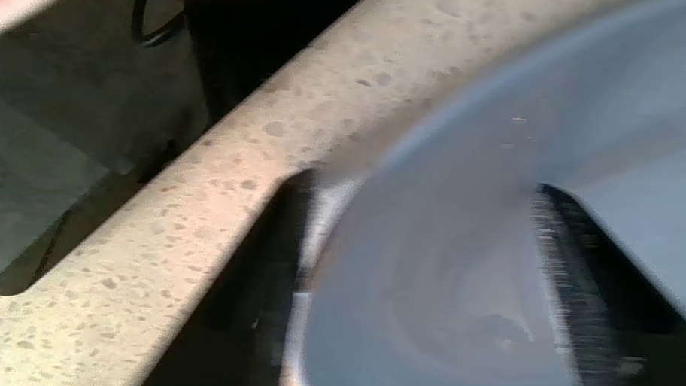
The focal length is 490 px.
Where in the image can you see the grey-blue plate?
(650, 83)

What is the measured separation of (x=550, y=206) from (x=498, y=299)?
0.043 metres

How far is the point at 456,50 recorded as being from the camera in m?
0.118

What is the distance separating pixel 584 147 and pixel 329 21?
7.3cm

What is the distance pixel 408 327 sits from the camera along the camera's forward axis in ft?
0.505

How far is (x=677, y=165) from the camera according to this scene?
13.1 centimetres

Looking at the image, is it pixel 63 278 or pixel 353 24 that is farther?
pixel 63 278

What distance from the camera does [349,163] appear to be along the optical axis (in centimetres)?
13.1

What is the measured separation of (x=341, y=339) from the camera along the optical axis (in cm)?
15.1

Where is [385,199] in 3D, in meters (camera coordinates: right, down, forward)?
(0.011, 0.002, 0.127)

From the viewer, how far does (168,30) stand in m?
0.108

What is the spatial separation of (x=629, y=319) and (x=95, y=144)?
0.122m

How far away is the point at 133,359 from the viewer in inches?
7.05

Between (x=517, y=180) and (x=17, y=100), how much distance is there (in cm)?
12.0

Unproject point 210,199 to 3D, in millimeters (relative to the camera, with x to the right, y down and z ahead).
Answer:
(-36, 2, 138)

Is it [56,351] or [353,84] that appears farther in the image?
[56,351]

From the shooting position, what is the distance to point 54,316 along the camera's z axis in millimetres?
160

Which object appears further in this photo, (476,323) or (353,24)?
(476,323)
